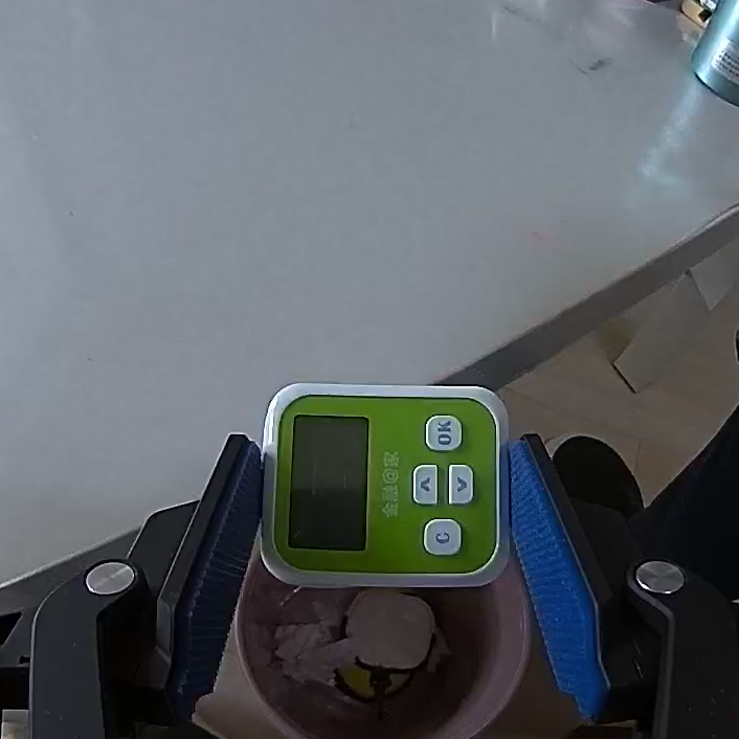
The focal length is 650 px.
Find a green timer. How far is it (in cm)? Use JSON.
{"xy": [385, 483], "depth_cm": 11.6}
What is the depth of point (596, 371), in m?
0.809
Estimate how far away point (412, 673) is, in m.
0.537
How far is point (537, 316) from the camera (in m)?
0.272
